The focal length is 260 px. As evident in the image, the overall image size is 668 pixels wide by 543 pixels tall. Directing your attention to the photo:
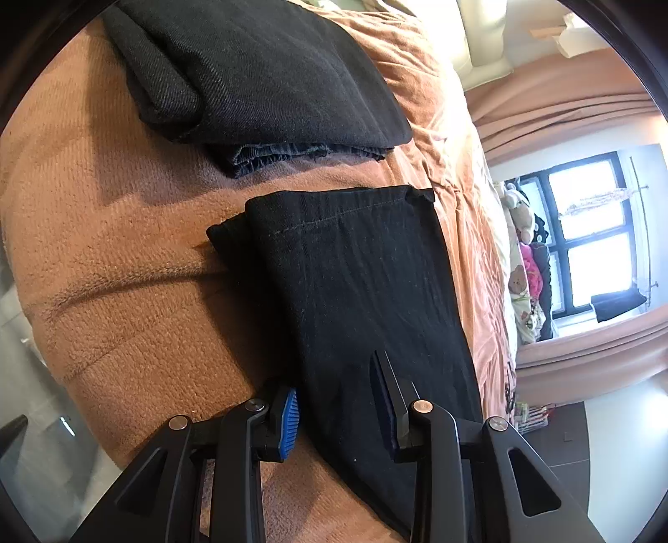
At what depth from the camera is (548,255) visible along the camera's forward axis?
142.5 centimetres

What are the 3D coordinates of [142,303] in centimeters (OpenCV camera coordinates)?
(-6.9, 0.5, 7.3)

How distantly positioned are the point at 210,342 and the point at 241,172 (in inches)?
3.24

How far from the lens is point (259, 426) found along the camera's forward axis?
73 mm

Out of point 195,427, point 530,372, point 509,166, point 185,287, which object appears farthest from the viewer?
point 530,372

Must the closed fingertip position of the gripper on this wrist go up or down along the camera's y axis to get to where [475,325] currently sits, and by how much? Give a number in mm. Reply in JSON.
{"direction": "down", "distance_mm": 41}

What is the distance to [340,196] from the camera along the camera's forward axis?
5.94 inches

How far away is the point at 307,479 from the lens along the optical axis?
0.341 ft

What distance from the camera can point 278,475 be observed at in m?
0.09

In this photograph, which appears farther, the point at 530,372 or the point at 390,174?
the point at 530,372

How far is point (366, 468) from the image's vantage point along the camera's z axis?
116mm

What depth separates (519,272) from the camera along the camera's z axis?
4.634 ft

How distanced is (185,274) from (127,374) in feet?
0.15

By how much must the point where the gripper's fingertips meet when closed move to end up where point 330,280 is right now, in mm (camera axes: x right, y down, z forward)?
(-2, -39, 2)

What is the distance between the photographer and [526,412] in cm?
137.8

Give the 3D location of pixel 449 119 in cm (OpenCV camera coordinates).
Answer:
(25.5, -37.9, 44.9)

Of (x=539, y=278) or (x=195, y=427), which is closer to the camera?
(x=195, y=427)

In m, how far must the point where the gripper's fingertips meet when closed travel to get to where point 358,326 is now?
0.02

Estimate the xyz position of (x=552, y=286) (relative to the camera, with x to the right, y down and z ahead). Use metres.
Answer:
(2.200, -0.020, 1.925)

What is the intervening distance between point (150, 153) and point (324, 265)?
10.0cm

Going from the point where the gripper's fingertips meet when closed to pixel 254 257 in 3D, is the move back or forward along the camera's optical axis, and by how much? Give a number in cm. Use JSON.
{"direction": "back", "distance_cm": 3.0}

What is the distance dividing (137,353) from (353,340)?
0.10 meters

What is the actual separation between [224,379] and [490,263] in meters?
0.98

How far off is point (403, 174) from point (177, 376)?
0.34m

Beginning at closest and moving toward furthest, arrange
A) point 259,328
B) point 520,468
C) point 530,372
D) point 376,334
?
point 520,468 → point 259,328 → point 376,334 → point 530,372

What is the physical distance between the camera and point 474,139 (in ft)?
2.69

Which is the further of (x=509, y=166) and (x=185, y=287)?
(x=509, y=166)
